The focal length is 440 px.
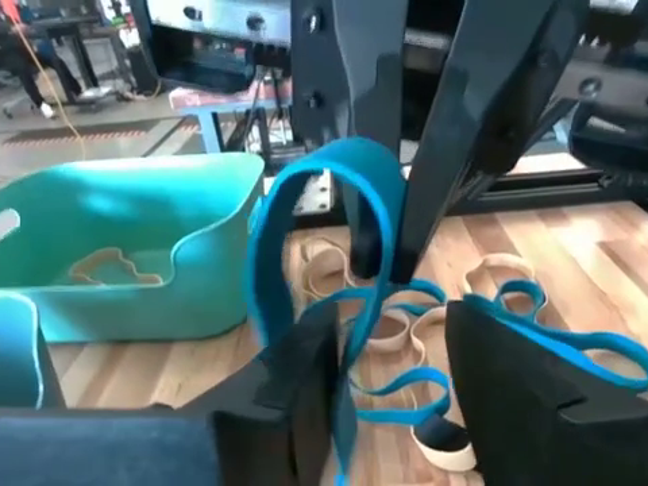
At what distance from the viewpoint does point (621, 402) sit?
0.056 m

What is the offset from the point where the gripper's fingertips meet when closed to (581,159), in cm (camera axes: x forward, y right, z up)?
(3.5, 7.0, 4.9)

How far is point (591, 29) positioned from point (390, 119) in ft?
0.234

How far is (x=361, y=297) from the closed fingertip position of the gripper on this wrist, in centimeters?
30.4

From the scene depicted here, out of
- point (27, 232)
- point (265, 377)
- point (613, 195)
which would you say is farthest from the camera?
point (613, 195)

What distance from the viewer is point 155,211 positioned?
1.744 feet

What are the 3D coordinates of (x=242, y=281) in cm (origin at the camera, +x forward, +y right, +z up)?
(40.1, -7.2, -3.5)

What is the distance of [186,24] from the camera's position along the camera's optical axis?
138 mm

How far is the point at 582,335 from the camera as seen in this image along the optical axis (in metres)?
0.329

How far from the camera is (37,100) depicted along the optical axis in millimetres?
4921

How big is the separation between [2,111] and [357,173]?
6263 mm

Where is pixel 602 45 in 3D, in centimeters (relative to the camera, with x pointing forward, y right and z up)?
(11.6, 7.8, 5.6)

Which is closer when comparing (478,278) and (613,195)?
(478,278)

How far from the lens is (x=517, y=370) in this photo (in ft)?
0.220

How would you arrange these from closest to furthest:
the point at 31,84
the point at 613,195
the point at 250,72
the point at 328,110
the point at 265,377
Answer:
the point at 265,377 < the point at 328,110 < the point at 250,72 < the point at 613,195 < the point at 31,84

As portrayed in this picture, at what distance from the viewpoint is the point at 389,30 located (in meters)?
0.100

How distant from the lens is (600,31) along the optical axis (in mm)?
114

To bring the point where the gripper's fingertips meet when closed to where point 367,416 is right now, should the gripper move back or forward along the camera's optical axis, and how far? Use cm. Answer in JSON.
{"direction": "forward", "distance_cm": 19.6}

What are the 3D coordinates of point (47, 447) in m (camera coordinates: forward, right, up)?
(0.037, -0.022, -0.017)

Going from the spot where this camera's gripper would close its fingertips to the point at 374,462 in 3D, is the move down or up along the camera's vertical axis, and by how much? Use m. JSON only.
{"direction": "down", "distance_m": 0.125}

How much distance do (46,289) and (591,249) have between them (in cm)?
52.8

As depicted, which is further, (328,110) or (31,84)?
(31,84)

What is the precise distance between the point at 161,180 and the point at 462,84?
1.545ft

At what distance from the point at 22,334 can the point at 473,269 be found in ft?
1.234

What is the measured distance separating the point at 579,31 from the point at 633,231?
47.9cm

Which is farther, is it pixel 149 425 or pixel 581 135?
pixel 581 135

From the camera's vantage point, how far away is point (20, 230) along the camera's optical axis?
1.580 ft
